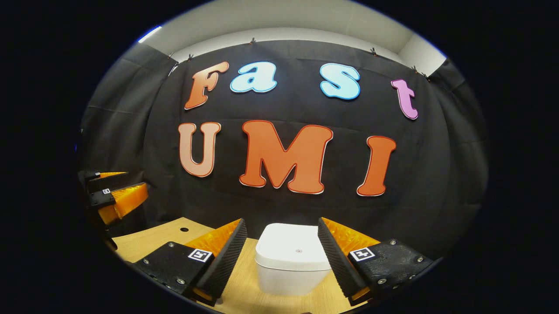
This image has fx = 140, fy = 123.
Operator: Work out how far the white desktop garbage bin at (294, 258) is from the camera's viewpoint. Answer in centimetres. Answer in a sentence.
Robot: The distance between the lens and the white desktop garbage bin at (294, 258) is 22.0 centimetres.
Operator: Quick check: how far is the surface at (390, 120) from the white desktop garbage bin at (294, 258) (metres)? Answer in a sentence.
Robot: The segment joining the surface at (390, 120) and the white desktop garbage bin at (294, 258) has a length of 0.661 metres.
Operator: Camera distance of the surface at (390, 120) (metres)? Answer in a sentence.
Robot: Looking through the camera, the surface at (390, 120) is about 0.443 metres away.
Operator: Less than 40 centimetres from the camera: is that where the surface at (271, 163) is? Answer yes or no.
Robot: No
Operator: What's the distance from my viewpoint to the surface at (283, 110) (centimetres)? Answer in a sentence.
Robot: Relative to the camera, the surface at (283, 110) sits at a depth of 50.2 centimetres.
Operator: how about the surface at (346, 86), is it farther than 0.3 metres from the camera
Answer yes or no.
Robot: Yes
